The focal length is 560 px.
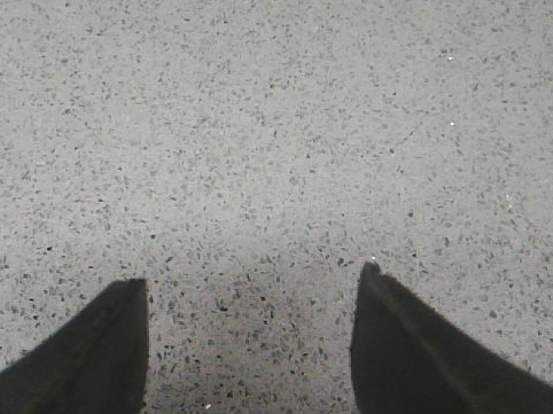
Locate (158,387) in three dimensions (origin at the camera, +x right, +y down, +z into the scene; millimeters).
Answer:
(-49, 74, 235)

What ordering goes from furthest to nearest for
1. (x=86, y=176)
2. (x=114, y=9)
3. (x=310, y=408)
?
(x=114, y=9) → (x=86, y=176) → (x=310, y=408)

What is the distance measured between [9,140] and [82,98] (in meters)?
0.040

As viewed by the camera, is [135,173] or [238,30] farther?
[238,30]

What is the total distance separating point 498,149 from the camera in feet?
0.923

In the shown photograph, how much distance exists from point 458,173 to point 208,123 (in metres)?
0.124

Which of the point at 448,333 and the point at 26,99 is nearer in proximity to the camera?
the point at 448,333

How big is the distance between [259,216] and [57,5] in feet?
0.527

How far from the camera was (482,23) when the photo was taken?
30.6cm

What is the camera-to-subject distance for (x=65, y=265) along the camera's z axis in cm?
24.9

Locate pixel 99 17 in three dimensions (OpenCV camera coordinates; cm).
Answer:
(-9.5, -10.1, 29.4)

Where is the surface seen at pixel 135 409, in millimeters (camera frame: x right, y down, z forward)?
(-27, 39, 109)

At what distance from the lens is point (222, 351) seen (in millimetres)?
241

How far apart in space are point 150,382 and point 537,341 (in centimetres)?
16.5

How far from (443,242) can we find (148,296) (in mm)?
136

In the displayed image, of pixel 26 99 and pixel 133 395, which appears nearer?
pixel 133 395

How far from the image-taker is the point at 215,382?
0.237 m

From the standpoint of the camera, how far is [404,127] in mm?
282

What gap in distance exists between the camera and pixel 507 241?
0.872ft

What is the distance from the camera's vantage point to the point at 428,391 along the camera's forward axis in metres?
0.086

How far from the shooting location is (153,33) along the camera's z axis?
0.292 meters

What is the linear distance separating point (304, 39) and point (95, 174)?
0.129 m

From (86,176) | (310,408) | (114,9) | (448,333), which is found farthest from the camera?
(114,9)
